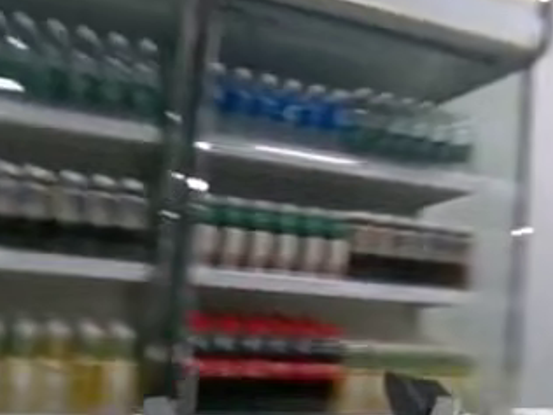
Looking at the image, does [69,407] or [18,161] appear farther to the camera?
[18,161]

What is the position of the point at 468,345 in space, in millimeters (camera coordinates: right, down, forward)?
(579, 420, 1742)

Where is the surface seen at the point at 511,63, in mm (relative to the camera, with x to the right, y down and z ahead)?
(676, -409, 1714)

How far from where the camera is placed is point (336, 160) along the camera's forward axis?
1627 millimetres

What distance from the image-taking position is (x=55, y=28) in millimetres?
1402

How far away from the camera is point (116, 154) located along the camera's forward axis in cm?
153.1

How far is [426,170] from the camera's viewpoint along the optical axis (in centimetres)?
171.9

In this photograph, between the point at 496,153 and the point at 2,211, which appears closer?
the point at 2,211

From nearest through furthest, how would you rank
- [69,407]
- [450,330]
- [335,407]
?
[69,407] → [335,407] → [450,330]

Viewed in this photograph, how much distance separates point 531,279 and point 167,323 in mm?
1821

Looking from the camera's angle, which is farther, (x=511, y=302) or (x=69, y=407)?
(x=511, y=302)

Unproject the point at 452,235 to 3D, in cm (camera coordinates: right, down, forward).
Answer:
(52.0, 8.5, 172.9)

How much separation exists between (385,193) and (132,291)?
33.27 inches

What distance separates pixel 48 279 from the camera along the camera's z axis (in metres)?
1.588

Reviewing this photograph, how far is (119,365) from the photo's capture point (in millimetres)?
1329

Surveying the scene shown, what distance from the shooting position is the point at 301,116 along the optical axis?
5.285 feet

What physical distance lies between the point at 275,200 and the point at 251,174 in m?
0.178

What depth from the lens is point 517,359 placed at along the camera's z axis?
160.6 centimetres

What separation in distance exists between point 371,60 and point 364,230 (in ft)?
1.659

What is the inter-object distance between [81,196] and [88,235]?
9.3cm

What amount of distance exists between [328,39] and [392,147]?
1.182ft

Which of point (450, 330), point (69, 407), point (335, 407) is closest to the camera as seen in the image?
point (69, 407)

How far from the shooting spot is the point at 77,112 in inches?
54.85
